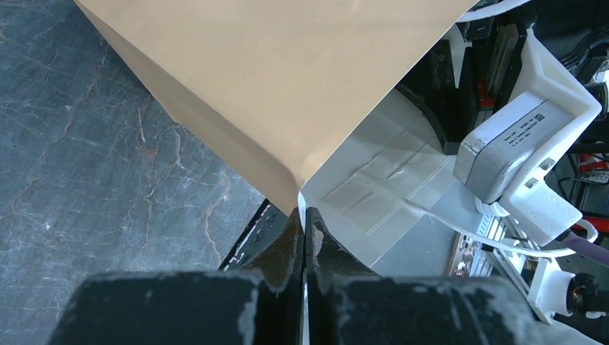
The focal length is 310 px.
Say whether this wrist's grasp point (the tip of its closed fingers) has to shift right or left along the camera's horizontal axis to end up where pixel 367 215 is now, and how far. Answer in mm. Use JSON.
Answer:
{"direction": "right", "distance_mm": 41}

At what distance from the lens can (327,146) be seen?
0.120 meters

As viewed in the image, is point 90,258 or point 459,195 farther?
point 459,195

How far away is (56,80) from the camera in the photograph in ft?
0.886

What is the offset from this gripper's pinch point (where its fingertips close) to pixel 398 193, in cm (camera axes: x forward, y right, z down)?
(7.5, 6.6, -0.4)

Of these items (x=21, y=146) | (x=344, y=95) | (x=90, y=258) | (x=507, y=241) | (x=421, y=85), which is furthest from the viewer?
(x=507, y=241)

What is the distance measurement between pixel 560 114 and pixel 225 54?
142mm

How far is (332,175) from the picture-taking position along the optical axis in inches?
8.74

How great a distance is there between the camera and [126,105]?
0.986 ft

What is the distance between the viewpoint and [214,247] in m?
0.356

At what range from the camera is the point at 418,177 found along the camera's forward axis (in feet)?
0.754

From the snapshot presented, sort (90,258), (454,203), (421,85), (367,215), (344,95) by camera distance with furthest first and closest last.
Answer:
(454,203), (90,258), (421,85), (367,215), (344,95)

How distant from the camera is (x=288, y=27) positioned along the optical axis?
0.446 ft

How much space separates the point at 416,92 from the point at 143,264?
0.305m

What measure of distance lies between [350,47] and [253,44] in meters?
0.042

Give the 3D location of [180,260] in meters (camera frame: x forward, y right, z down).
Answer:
(0.335, -0.140, 0.094)

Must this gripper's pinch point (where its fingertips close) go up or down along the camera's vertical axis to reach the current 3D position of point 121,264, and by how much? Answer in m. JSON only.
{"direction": "down", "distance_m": 0.071}

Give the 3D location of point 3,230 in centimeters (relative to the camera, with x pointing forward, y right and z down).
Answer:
(25.4, -25.3, 4.7)

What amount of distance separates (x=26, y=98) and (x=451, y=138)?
13.51 inches

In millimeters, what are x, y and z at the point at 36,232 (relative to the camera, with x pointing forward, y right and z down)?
(266, -236, 51)

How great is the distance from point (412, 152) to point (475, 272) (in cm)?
57.0

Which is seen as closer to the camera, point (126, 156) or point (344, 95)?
point (344, 95)

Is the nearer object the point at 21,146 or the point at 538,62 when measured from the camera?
the point at 538,62

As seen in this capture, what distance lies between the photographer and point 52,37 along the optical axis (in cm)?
26.7

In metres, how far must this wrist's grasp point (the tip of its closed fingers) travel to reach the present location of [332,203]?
0.064

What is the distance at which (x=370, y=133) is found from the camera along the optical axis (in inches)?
9.65

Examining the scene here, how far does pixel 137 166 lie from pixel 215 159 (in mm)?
79
